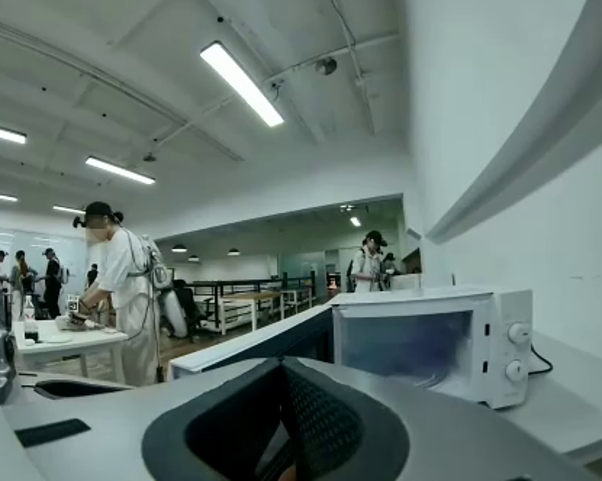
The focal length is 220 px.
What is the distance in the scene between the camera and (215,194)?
4078 mm

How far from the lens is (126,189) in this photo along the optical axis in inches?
188.66

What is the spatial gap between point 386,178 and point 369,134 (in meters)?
0.76

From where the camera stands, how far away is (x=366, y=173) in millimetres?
3037

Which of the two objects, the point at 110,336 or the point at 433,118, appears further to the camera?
the point at 433,118

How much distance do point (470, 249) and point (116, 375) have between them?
2.57 metres

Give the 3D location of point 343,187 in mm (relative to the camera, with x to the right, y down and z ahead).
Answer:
(616, -774, 3156)

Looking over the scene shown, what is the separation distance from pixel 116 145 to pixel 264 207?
3058 millimetres

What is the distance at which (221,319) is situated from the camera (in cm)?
359.0

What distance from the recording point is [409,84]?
5.748ft

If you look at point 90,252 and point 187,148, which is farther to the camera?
point 90,252

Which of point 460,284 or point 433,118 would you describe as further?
point 460,284

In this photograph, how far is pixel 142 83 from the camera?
6.326 feet

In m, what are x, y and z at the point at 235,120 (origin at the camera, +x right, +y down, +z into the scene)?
(-0.919, -1.739, 2.881)

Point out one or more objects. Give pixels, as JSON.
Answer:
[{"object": "microwave", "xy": [440, 348]}]

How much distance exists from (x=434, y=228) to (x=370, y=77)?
1.65 meters

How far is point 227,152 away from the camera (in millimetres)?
3592

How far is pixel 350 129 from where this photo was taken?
309.1 centimetres
